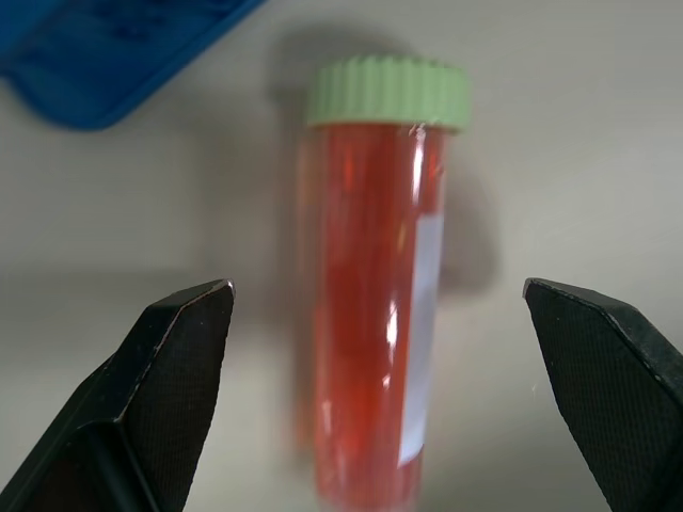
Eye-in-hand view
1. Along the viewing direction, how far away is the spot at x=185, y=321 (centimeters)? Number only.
7.4
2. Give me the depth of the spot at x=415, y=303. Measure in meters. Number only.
0.097
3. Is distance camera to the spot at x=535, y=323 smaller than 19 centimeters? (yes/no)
yes
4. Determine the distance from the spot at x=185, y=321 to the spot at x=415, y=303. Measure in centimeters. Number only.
5.0
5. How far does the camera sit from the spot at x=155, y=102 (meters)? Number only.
0.112
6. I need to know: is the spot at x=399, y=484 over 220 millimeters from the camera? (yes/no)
no
